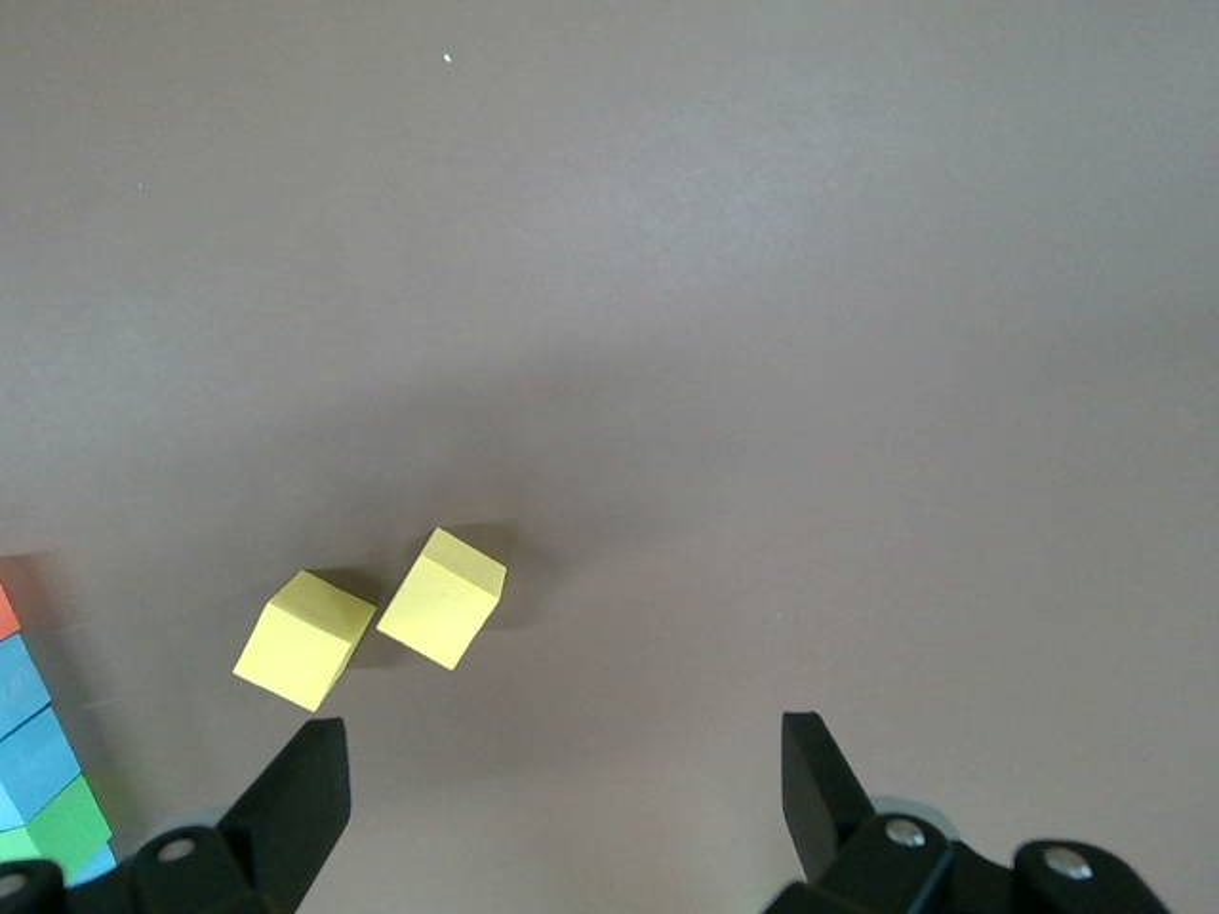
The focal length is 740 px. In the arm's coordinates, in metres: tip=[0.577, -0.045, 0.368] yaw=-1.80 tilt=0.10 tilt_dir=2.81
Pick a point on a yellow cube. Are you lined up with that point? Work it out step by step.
Yellow cube: at (311, 627)
Going straight down, the gripper lands at: (597, 432)
Gap right in the picture ≈ -0.194 m
Gap up in the picture ≈ -0.119 m
Picture right, in the arm's axes = (cos(yaw), sin(yaw)) = (cos(-1.80), sin(-1.80)) = (-0.227, -0.974)
Picture up, in the arm's axes = (-sin(yaw), cos(yaw)) = (0.974, -0.227)
Move = gap right · picture right + gap up · picture up = -0.194 · (-0.227, -0.974) + (-0.119) · (0.974, -0.227) = (-0.072, 0.216) m
Goal = tip + move = (0.577, -0.045) + (-0.072, 0.216) = (0.505, 0.171) m
Length of the move = √((-0.072)² + 0.216²) = 0.228 m
Lined up (within 0.02 m)? 0.228 ≥ 0.02, so no
